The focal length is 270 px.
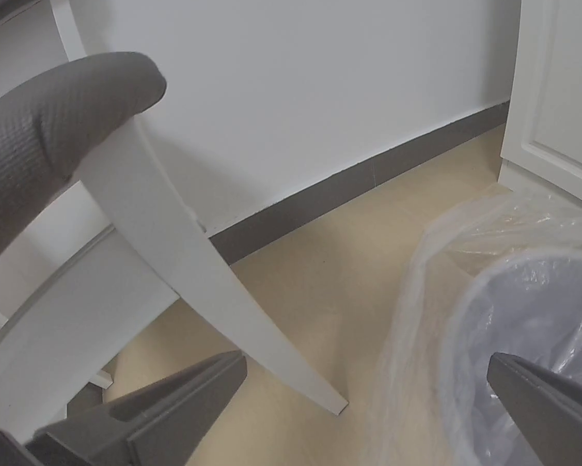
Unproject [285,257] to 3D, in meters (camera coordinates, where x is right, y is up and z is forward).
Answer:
(-0.012, -0.053, 0.606)

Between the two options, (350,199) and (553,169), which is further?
(350,199)

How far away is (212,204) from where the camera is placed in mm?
552

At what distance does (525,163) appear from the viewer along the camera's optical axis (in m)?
0.432

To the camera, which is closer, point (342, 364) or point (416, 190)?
point (342, 364)

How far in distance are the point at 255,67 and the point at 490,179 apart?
2.052 ft

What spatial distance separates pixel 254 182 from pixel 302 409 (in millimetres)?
425

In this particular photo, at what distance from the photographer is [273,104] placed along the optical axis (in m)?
0.476

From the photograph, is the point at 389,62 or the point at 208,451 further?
the point at 389,62

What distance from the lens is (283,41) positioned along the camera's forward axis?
41.1 cm

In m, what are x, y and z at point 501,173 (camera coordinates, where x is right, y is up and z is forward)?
(0.523, 0.153, 0.527)

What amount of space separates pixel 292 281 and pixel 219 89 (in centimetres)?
38.3

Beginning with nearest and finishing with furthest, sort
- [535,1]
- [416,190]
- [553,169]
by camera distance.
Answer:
1. [535,1]
2. [553,169]
3. [416,190]

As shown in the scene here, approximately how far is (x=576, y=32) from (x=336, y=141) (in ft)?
1.709

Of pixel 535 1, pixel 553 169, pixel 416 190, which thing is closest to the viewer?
pixel 535 1

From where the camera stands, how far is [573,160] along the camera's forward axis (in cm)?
31.7

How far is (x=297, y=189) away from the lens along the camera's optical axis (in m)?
0.601

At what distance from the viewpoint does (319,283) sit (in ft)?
1.724

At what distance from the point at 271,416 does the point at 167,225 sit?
393 millimetres

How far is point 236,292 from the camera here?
0.463 ft

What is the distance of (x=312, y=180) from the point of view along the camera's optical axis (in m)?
0.604

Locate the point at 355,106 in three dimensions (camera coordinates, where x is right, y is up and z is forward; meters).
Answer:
(0.128, 0.276, 0.533)

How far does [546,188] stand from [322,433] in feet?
2.167
